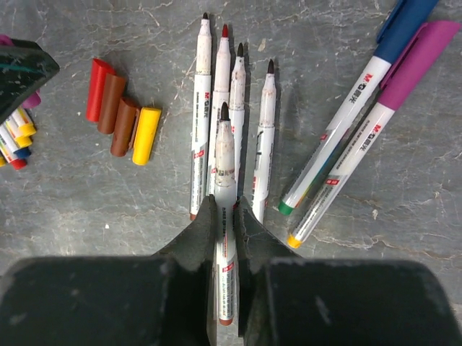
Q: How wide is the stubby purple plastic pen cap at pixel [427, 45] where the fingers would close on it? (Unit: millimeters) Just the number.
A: 14
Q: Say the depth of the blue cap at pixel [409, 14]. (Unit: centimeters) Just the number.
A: 12.4
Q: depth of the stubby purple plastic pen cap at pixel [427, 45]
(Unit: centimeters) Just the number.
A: 12.5
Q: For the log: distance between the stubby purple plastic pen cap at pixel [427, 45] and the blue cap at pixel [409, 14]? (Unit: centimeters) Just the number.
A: 1.6
